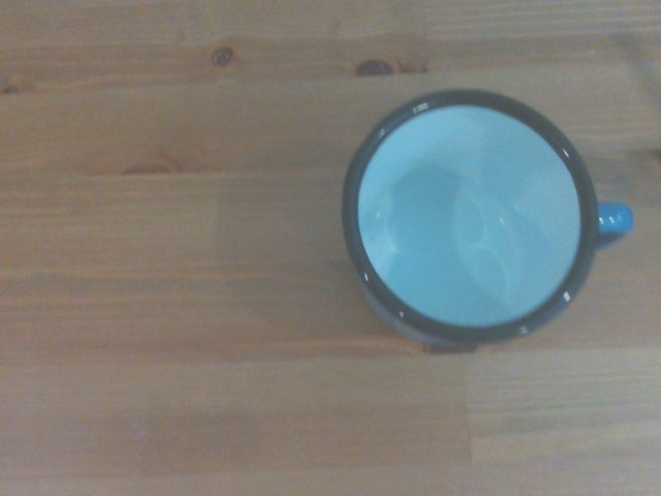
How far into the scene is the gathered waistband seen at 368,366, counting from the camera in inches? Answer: Gathered waistband not visible
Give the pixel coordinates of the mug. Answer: 473,226
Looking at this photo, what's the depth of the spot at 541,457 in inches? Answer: 11.0
